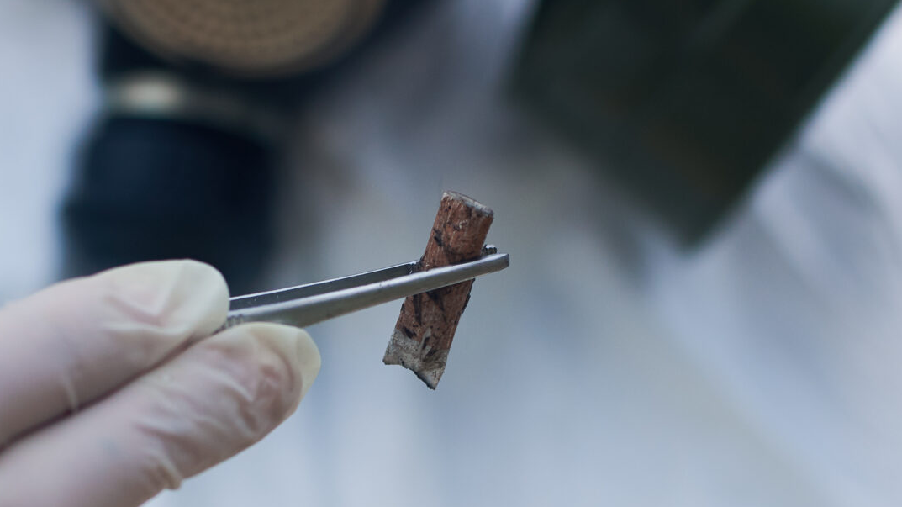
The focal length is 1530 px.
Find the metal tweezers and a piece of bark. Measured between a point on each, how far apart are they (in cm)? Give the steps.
Metal tweezers: pixel (244, 309), depth ≈ 25.4 cm
Piece of bark: pixel (446, 303), depth ≈ 25.5 cm
Gap in the image plane ≈ 3.4 cm
Depth gap = 25.5 − 25.4 = 0.1 cm
Total distance = √(gap in the image plane² + depth gap²) = √(3.4² + 0.1²) = 3.4 cm
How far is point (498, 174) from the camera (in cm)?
41.8
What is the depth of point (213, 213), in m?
0.375
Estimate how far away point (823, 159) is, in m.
0.422
